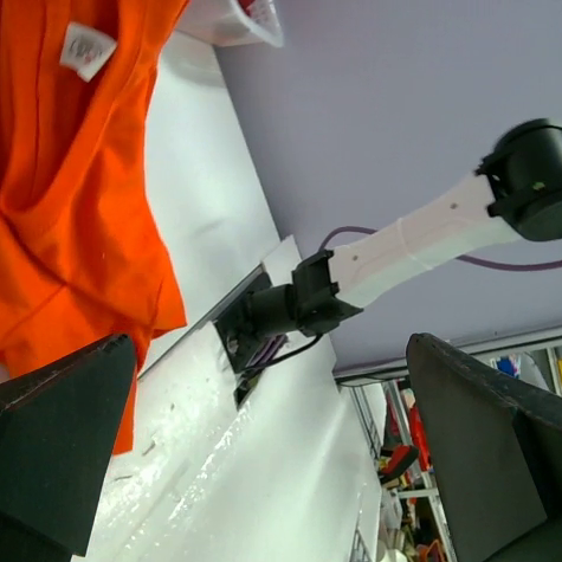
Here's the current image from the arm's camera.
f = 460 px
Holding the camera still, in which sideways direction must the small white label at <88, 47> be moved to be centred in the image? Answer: right
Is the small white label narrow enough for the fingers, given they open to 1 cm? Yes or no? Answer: no
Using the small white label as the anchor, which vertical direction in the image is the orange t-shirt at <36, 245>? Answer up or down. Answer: down
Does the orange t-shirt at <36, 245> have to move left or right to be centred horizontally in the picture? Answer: right
